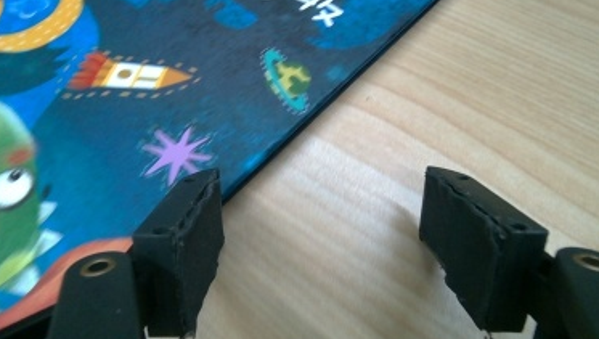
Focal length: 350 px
1. Let me know the depth of point [307, 42]. Report lengths in inches.
5.2
2. Give me the depth of point [378, 187]. Report lengths in inches.
4.5
3. Judging from the image, how far is point [325, 227] from point [365, 328]? Report lengths in inches.
1.2
4. Please estimate how far point [408, 325] lies from point [378, 187]. Report lengths in inches.
1.6
5. Guess how far point [325, 227] is from the lens. Report lengths in inches.
4.3
6. Which sits closer to the camera, point [408, 325] or point [575, 97], in this frame?
point [408, 325]
